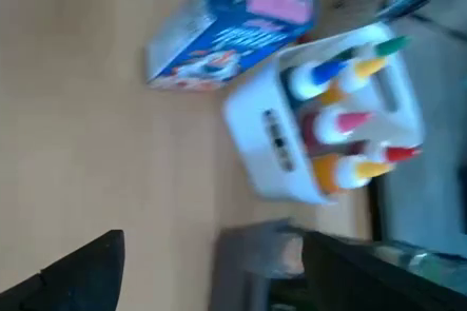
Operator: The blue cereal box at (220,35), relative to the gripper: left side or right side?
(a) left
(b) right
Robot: (b) right
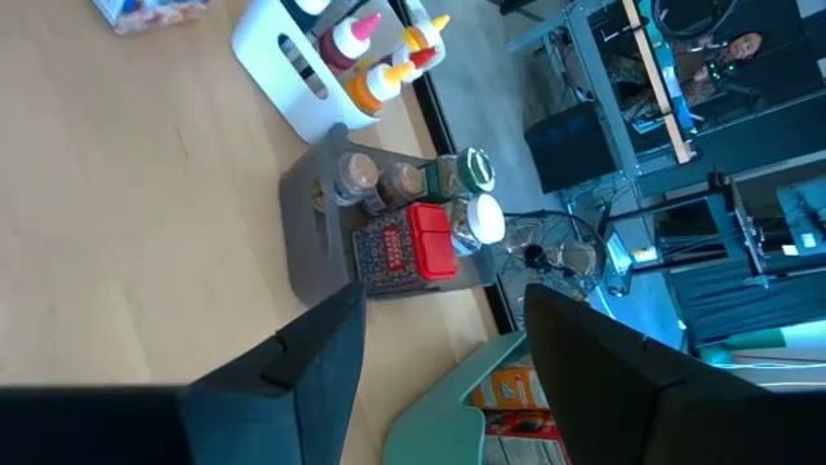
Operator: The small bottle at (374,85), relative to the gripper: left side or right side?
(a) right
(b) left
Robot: (b) left
